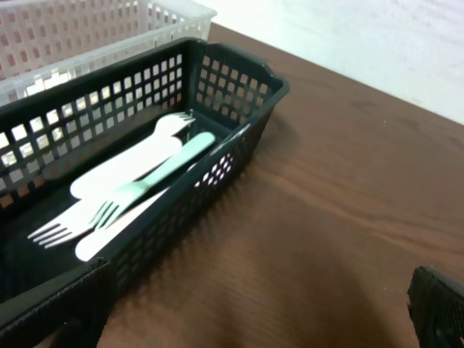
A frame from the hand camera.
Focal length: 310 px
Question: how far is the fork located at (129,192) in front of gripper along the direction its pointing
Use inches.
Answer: 5.8 inches

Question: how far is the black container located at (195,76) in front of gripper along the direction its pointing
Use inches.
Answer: 11.5 inches

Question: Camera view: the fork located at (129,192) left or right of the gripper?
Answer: left

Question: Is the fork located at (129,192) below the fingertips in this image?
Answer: no

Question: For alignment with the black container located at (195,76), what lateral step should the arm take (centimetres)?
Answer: left by 7.4 centimetres

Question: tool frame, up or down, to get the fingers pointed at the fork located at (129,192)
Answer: down

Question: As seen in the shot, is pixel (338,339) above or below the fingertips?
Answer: below

